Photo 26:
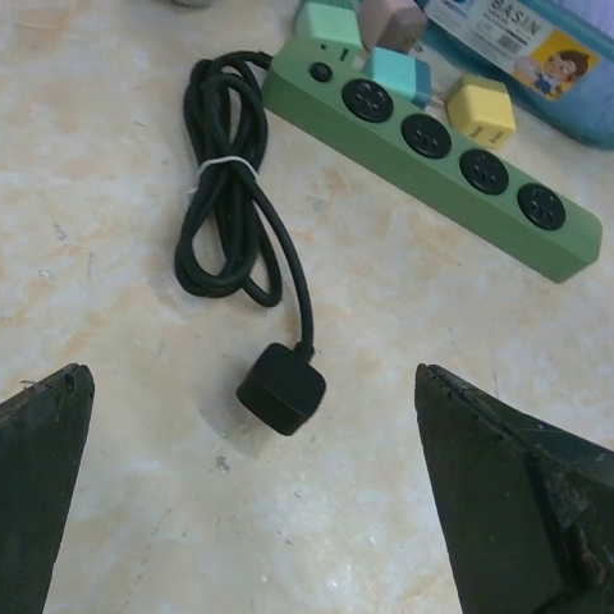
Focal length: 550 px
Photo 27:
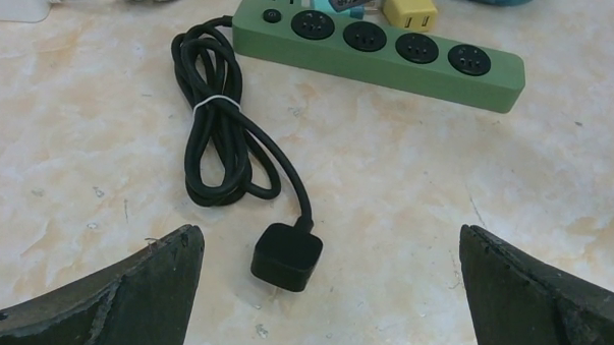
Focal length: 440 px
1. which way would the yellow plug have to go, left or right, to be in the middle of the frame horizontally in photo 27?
left
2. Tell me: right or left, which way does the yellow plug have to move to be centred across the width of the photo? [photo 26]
left
